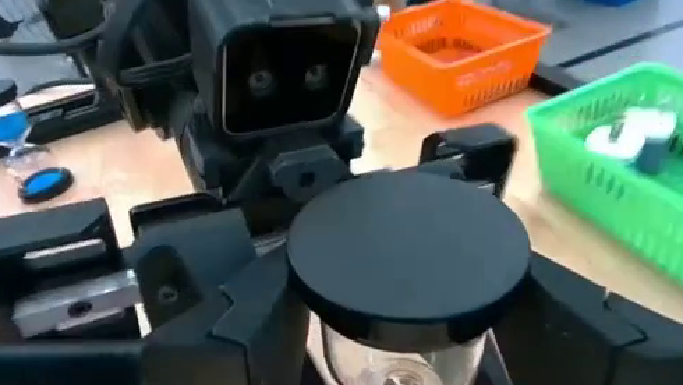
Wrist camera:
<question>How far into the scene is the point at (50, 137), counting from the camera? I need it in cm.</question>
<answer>51 cm</answer>
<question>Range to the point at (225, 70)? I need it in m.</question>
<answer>0.12 m</answer>
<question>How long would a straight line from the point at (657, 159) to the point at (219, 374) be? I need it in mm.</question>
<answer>322 mm</answer>
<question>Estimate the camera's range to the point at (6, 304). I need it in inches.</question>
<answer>5 in</answer>
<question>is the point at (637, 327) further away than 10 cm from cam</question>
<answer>No</answer>
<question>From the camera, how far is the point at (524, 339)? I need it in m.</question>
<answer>0.08 m</answer>
